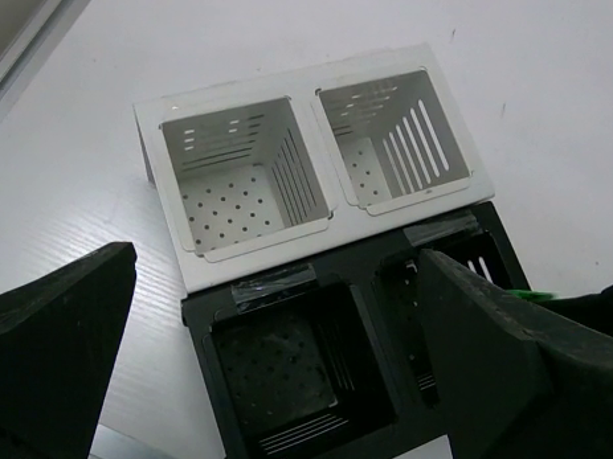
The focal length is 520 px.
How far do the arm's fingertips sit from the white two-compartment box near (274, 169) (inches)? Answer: 8.8 in
